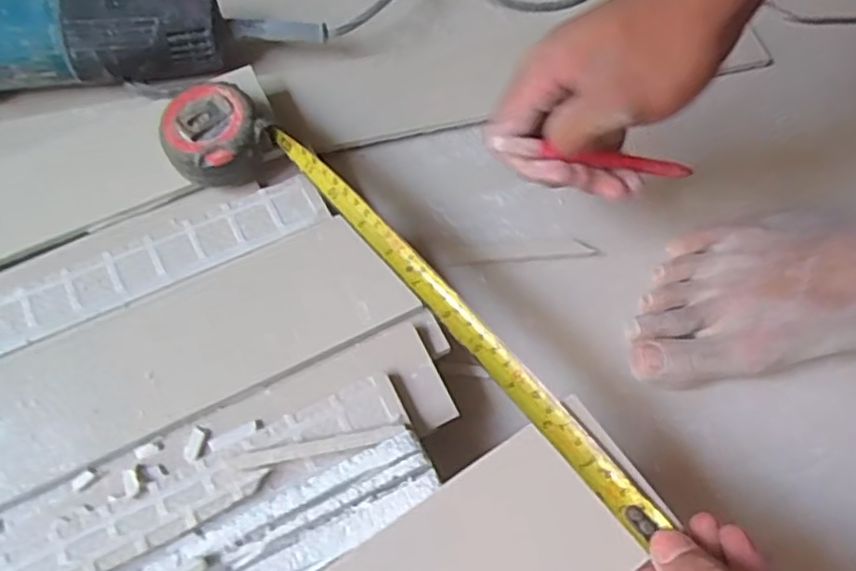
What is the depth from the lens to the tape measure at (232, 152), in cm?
37.5
